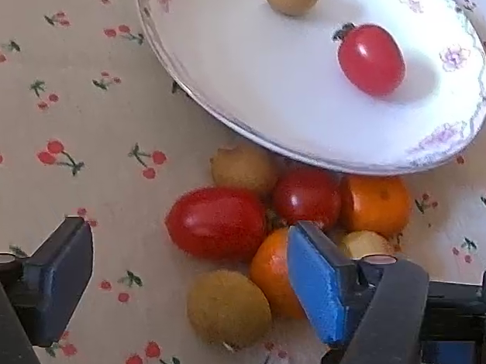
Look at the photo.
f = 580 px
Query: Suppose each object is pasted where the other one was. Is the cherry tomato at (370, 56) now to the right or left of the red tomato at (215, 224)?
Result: left
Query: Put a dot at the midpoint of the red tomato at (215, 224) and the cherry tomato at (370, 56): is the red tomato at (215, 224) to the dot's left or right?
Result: left
